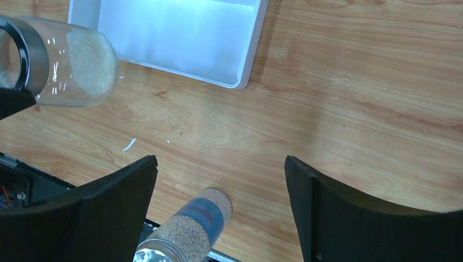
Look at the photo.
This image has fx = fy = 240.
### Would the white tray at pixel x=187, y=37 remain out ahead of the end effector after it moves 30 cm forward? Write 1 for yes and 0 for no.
0

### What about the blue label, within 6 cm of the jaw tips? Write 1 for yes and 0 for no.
0

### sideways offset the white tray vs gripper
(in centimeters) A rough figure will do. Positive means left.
5

